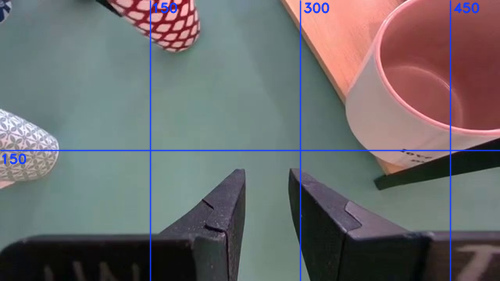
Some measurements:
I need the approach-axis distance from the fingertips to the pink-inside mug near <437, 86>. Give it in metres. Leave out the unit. 0.122
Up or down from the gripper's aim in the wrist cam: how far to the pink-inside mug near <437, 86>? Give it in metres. up by 0.023
